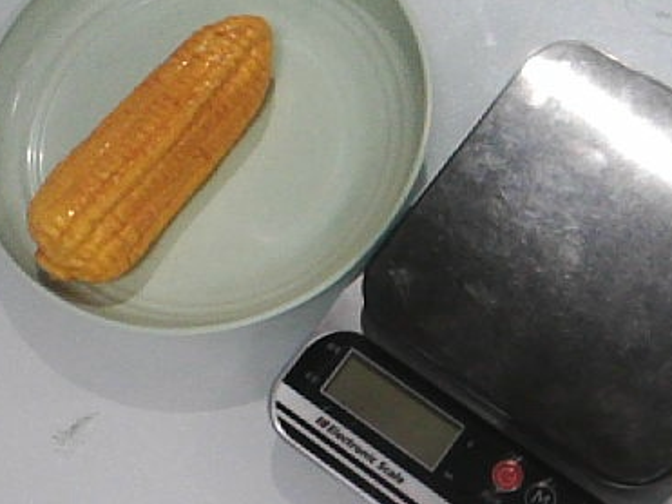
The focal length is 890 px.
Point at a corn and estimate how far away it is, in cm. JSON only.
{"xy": [109, 198], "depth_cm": 34.6}
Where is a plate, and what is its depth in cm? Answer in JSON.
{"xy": [323, 171], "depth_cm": 38.4}
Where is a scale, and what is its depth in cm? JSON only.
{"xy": [540, 347], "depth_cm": 32.3}
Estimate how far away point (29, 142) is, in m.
0.39
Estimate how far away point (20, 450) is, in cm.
37.0
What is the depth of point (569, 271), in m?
0.33
